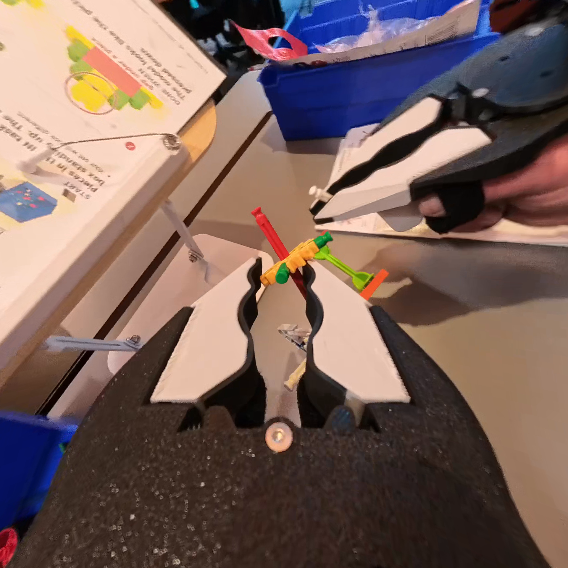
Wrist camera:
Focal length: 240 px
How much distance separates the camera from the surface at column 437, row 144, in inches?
About 5.4 inches.

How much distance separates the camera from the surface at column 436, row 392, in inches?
About 2.5 inches.

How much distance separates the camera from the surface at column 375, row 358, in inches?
About 2.9 inches.

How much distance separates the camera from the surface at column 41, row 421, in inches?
About 8.8 inches.

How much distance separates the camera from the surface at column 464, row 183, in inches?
About 5.3 inches.

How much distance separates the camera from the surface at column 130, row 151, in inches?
About 7.0 inches.

